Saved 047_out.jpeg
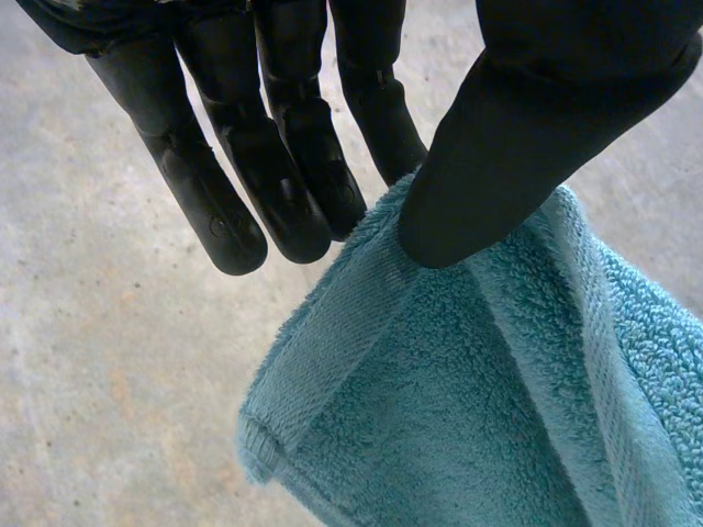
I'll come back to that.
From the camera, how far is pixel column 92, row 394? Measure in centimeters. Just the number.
64.8
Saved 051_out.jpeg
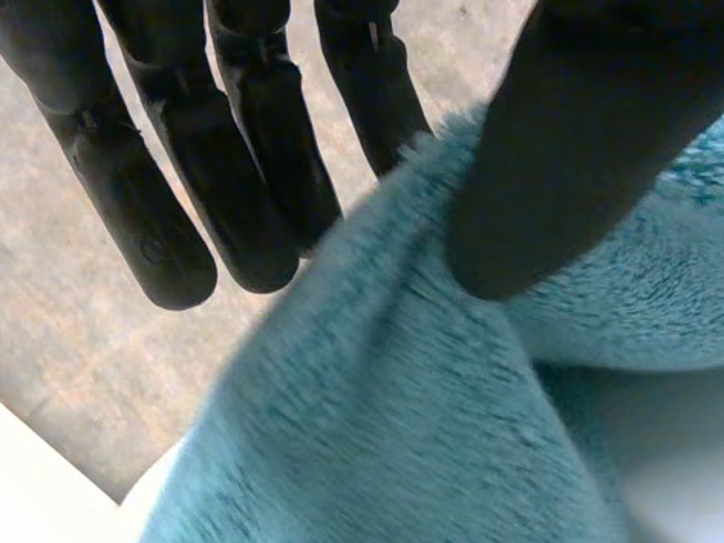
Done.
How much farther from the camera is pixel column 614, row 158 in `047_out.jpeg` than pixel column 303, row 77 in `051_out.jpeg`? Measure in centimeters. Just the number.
31.6
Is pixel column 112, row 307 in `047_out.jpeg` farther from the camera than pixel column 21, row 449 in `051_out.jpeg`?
Yes
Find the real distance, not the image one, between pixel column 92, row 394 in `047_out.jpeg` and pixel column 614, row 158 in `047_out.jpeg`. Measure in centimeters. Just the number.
112.8
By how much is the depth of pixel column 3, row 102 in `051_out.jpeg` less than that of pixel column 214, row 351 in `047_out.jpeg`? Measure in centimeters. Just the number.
10.9
